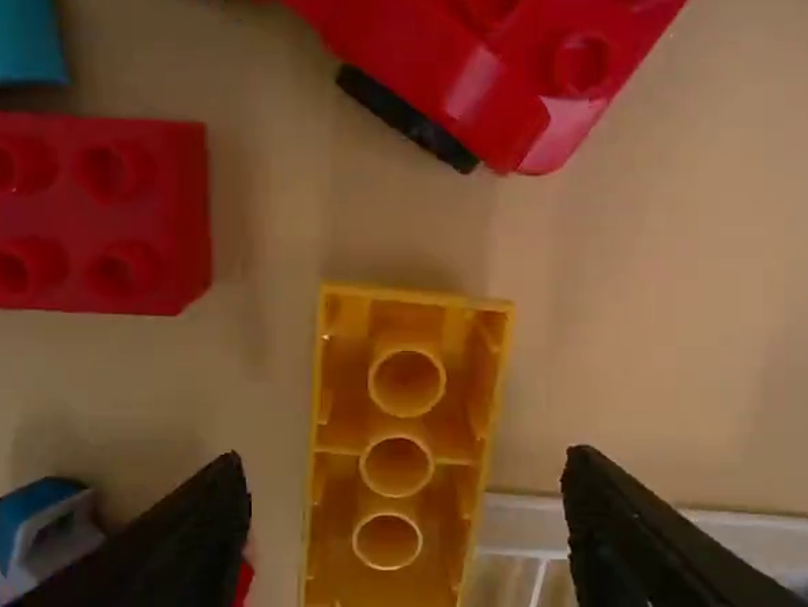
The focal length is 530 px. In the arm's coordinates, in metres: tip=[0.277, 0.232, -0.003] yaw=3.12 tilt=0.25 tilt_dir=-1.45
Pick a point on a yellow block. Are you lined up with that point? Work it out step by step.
Yellow block: at (396, 464)
Where the gripper would land: (407, 474)
Offset right in the image ≈ -0.002 m
Offset up in the image ≈ 0.000 m
Image right, in the arm's axes = (cos(yaw), sin(yaw)) = (cos(3.12), sin(3.12)) = (-1.000, 0.022)
Image up, in the arm's axes = (-sin(yaw), cos(yaw)) = (-0.022, -1.000)
Move = offset right · image right + offset up · image up = -0.002 · (-1.000, 0.022) + 0.000 · (-0.022, -1.000) = (0.002, 0.000) m
Goal = tip + move = (0.277, 0.232) + (0.002, 0.000) = (0.279, 0.232) m
Distance to move = √(0.002² + 0.000²) = 0.002 m
Lined up (within 0.02 m)? 0.002 < 0.02, so yes
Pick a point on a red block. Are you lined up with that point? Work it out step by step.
Red block: at (87, 214)
Where the gripper would land: (407, 474)
Offset right in the image ≈ -0.053 m
Offset up in the image ≈ 0.047 m
Image right, in the arm's axes = (cos(yaw), sin(yaw)) = (cos(3.12), sin(3.12)) = (-1.000, 0.022)
Image up, in the arm's axes = (-sin(yaw), cos(yaw)) = (-0.022, -1.000)
Move = offset right · image right + offset up · image up = -0.053 · (-1.000, 0.022) + 0.047 · (-0.022, -1.000) = (0.052, -0.048) m
Goal = tip + move = (0.277, 0.232) + (0.052, -0.048) = (0.329, 0.184) m
Distance to move = √(0.052² + (-0.048)²) = 0.071 m
Lined up (within 0.02 m)? 0.071 ≥ 0.02, so no
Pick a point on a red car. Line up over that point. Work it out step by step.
Red car: at (502, 56)
Where the gripper would land: (407, 474)
Offset right in the image ≈ 0.015 m
Offset up in the image ≈ 0.069 m
Image right, in the arm's axes = (cos(yaw), sin(yaw)) = (cos(3.12), sin(3.12)) = (-1.000, 0.022)
Image up, in the arm's axes = (-sin(yaw), cos(yaw)) = (-0.022, -1.000)
Move = offset right · image right + offset up · image up = 0.015 · (-1.000, 0.022) + 0.069 · (-0.022, -1.000) = (-0.017, -0.069) m
Goal = tip + move = (0.277, 0.232) + (-0.017, -0.069) = (0.260, 0.163) m
Distance to move = √((-0.017)² + (-0.069)²) = 0.071 m
Already lined up (within 0.02 m)? 0.071 ≥ 0.02, so no
